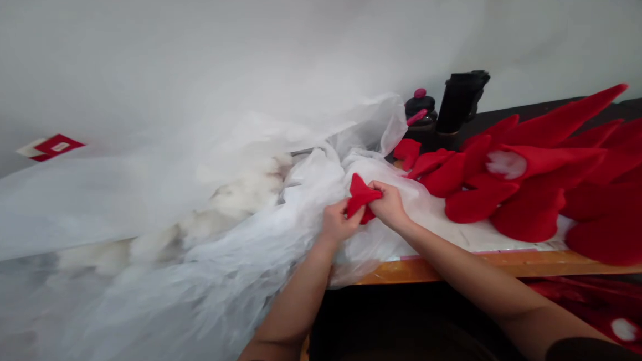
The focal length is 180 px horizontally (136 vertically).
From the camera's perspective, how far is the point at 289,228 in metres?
0.328

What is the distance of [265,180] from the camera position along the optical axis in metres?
0.424

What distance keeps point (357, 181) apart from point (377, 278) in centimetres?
23.5

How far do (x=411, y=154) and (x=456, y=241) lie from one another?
30.3 centimetres

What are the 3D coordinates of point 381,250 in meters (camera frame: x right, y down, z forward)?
(0.116, 0.178, 0.322)

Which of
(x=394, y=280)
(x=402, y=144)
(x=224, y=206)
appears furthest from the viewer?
(x=402, y=144)

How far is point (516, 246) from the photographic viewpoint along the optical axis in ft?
0.894

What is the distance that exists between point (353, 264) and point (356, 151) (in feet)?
1.115

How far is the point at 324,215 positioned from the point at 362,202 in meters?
0.075

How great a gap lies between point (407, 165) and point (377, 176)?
134 millimetres

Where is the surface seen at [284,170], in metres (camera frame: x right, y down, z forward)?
(-0.104, -0.039, 0.534)

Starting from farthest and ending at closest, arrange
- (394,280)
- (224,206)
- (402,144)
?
(402,144) → (224,206) → (394,280)

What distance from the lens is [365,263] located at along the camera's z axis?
0.309 meters

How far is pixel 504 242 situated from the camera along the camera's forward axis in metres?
0.280

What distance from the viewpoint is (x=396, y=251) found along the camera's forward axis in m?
0.318

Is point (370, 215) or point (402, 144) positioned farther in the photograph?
point (402, 144)

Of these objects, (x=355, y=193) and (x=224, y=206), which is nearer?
(x=355, y=193)

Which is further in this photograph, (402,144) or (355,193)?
(402,144)

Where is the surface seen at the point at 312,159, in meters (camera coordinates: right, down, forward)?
(-0.019, -0.068, 0.431)

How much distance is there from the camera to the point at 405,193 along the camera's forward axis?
12.91 inches

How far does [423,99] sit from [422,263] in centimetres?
53.3

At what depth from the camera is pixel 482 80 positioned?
35.7cm

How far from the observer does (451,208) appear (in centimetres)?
32.9
